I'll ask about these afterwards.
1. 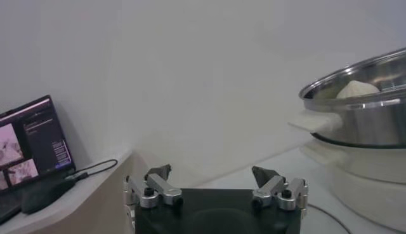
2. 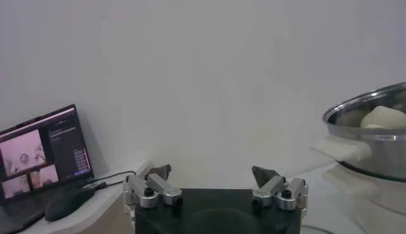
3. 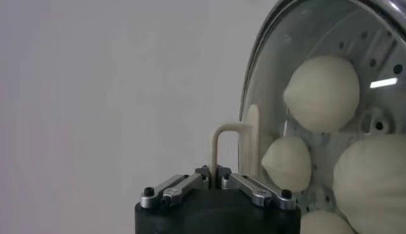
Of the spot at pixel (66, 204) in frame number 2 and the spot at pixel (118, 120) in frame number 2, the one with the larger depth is the spot at pixel (118, 120) in frame number 2.
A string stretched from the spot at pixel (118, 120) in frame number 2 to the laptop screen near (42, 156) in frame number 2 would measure 11.5 inches.
